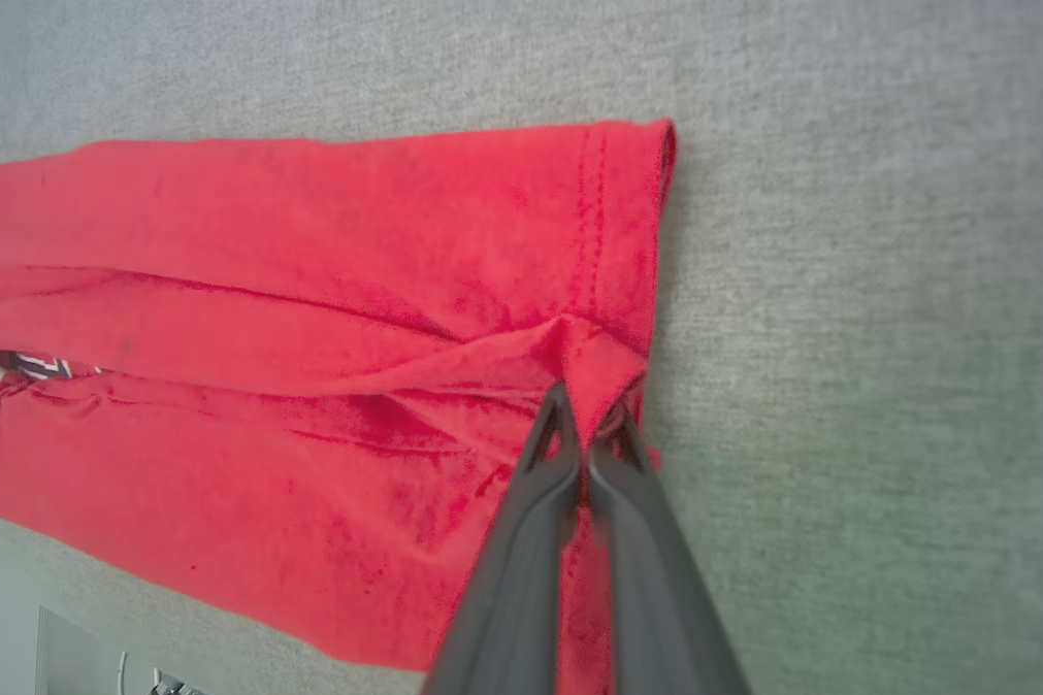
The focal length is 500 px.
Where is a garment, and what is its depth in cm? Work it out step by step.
Pixel: (331, 308)
Endpoints: (296, 140), (296, 637)
Size in the image = 637 − 140 = 497 px
Physical size ≈ 14.5 cm
Distance from the camera = focal length × physical size / size in the image = 500 × 14.5 / 497 = 14.6 cm
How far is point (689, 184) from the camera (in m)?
0.104
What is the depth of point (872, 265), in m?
0.092
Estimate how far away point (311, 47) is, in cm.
14.5
